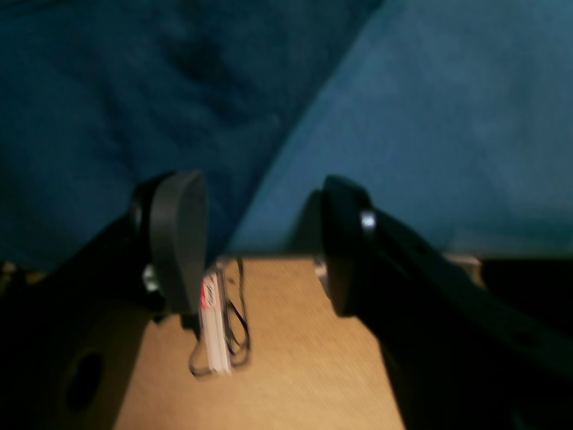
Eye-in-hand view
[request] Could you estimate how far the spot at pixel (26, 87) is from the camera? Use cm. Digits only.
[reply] 13.2
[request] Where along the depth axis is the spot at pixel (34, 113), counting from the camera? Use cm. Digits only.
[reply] 13.3
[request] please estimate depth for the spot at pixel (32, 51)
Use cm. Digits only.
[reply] 13.1
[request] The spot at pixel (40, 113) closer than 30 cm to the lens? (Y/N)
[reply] Y
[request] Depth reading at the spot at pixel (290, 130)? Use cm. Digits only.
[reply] 12.4
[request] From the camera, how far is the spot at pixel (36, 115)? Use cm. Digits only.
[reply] 13.3
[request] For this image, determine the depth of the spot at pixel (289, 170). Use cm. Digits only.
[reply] 12.4
